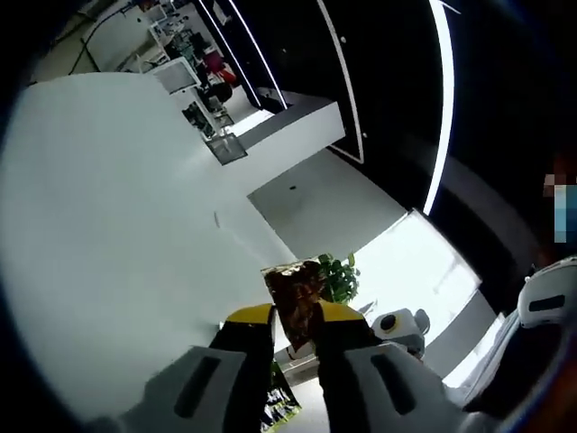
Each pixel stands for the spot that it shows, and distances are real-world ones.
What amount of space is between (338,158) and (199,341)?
159.82 inches

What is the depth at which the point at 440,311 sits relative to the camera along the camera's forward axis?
1.747m

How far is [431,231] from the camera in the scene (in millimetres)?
2434

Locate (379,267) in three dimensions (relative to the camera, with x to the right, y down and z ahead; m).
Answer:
(1.250, 0.729, 2.466)

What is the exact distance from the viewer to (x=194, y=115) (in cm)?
237.5

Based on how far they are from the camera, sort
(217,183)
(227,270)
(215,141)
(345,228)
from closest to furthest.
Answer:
(227,270) < (217,183) < (215,141) < (345,228)

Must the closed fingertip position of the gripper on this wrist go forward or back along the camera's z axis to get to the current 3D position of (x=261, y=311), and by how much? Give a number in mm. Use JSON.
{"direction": "back", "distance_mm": 27}

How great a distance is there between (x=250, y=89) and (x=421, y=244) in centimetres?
602.7

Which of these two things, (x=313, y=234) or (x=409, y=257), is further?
(x=313, y=234)

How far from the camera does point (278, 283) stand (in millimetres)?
122

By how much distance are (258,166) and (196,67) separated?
2.657 meters

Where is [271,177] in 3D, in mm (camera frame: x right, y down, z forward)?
(-330, -640, 3040)

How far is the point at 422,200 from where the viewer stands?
2.650 metres

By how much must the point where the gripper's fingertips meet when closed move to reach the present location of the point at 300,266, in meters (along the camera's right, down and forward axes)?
(0.009, -0.015, 0.009)

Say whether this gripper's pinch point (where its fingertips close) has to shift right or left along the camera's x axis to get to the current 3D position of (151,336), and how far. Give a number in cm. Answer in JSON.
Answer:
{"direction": "left", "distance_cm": 11.2}

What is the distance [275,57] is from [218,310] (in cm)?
494.1

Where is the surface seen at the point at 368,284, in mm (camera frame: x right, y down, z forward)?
(1063, 947, 2387)

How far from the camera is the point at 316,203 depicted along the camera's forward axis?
10.840 ft

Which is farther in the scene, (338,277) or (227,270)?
(338,277)

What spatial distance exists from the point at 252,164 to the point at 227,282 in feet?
8.714

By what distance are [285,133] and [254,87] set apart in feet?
12.302

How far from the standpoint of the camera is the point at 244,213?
0.786m

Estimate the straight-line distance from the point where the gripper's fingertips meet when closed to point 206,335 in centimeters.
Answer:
12.7

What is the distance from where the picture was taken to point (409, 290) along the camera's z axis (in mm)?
2112

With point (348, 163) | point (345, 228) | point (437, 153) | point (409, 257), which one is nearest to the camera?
point (437, 153)

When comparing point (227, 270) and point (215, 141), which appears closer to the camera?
point (227, 270)

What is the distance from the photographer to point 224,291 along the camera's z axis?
26.6 cm
